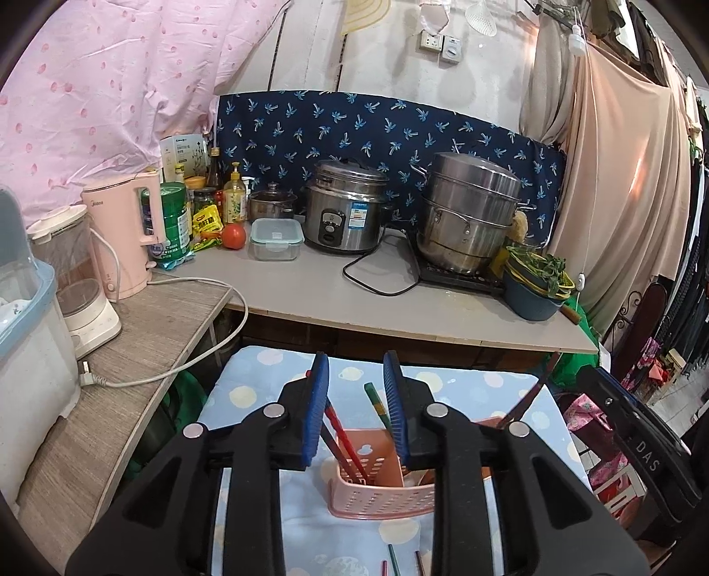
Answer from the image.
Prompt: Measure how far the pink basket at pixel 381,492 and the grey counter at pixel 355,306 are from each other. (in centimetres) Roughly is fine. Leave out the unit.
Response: 44

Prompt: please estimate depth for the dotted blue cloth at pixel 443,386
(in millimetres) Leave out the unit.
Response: 478

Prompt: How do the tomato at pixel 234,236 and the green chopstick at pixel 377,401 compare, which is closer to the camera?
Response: green chopstick

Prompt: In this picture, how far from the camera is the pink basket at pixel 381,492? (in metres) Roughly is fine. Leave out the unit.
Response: 0.19

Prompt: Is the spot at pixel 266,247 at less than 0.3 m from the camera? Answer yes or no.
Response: No

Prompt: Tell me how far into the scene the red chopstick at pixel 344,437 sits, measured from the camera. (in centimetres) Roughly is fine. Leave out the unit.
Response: 22

